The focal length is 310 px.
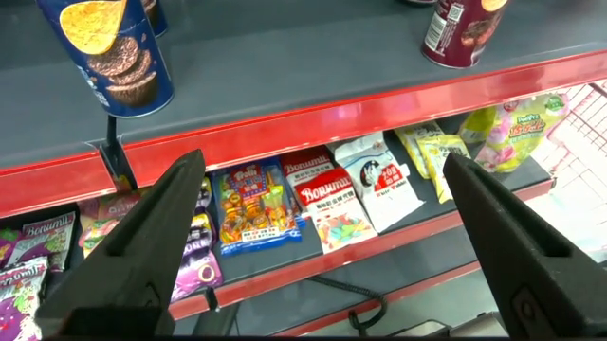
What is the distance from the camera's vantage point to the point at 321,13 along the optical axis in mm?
411

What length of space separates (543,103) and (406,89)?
0.56 meters

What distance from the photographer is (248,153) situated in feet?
0.97

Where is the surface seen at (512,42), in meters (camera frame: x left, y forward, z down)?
(-0.258, 0.378, -0.165)

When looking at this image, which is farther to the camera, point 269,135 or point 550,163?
point 550,163

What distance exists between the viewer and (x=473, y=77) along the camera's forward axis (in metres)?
0.34

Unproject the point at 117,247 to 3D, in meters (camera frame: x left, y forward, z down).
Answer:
(0.047, 0.080, 0.018)

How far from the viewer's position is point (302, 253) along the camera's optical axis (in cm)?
63.3

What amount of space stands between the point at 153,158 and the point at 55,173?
3.02 inches

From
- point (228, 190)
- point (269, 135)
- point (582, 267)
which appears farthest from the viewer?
point (228, 190)

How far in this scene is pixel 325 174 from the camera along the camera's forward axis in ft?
2.31

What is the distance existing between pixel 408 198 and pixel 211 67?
1.745 feet

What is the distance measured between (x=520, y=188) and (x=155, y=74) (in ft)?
2.78

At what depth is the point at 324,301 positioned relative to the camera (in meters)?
0.97

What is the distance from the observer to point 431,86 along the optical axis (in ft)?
1.07

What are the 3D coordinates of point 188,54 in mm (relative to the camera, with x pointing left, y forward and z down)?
(125, 343, -135)

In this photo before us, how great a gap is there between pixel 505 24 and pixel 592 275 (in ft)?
1.47

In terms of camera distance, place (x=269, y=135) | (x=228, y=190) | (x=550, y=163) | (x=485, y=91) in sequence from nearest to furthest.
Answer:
1. (x=269, y=135)
2. (x=485, y=91)
3. (x=228, y=190)
4. (x=550, y=163)

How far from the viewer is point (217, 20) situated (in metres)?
0.39

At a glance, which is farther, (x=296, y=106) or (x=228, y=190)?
(x=228, y=190)

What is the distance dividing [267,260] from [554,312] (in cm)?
58.0

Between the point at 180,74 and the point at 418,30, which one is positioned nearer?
the point at 180,74

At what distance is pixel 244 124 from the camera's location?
0.929ft
